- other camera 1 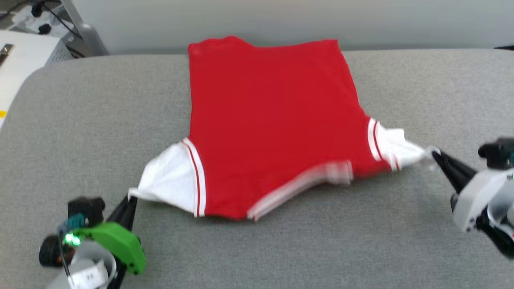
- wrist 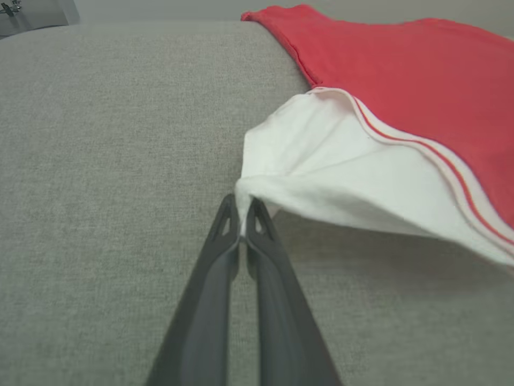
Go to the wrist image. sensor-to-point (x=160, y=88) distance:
8.1 in
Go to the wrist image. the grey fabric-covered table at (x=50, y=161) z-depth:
6.3 in
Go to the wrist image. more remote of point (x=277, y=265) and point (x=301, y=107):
point (x=301, y=107)
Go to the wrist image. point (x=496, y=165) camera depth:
7.5 in
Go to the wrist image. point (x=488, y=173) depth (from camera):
7.3 in
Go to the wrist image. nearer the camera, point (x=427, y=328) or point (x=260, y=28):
point (x=427, y=328)
